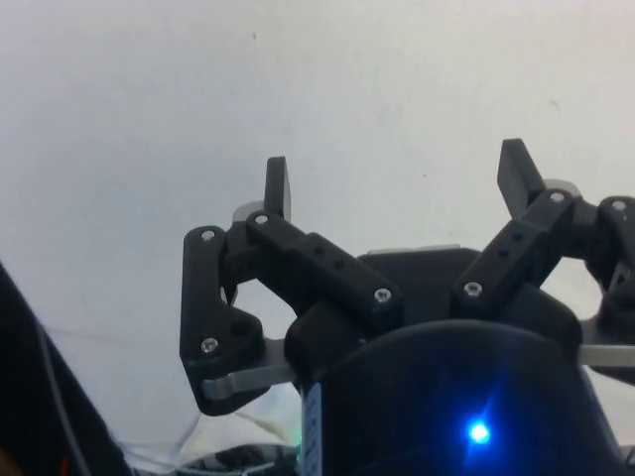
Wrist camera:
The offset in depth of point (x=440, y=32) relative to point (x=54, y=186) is -3 inches.
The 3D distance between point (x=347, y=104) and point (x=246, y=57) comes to 4 inches.
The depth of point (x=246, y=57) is 19 inches.
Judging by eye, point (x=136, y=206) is 22 inches from the camera.
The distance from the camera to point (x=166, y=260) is 25 inches.
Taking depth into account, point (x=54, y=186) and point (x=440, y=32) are 14 inches apart.
